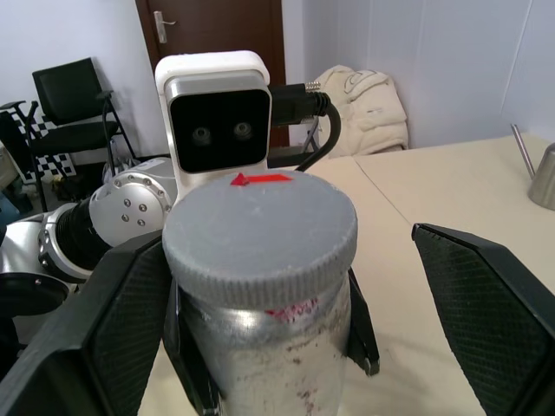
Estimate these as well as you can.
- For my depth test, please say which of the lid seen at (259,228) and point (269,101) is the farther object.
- Point (269,101)
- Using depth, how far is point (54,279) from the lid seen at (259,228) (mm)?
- About 249 millimeters
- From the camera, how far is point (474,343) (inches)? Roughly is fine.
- About 3 inches
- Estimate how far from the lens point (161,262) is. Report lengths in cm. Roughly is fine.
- About 8 centimeters
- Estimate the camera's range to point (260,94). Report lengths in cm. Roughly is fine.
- About 13 centimeters
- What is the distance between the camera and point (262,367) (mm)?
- About 83 millimeters
